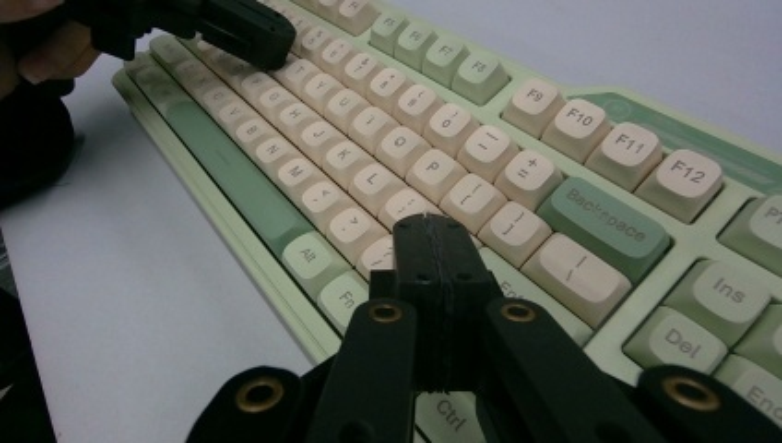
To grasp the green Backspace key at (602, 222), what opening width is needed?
0.7 inches.
